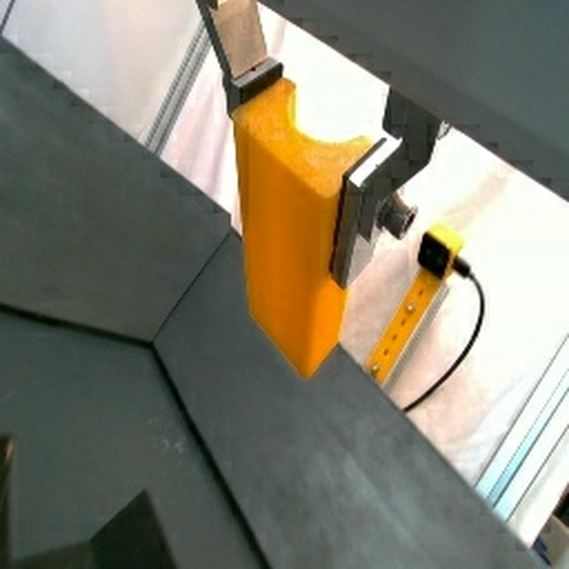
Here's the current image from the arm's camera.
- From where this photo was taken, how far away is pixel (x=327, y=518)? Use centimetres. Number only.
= 33.8
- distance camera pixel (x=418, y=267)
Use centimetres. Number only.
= 52.2
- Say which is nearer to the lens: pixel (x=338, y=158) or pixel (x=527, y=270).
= pixel (x=338, y=158)
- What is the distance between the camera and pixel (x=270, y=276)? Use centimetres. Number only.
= 15.6
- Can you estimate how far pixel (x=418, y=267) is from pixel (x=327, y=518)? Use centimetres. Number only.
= 31.2
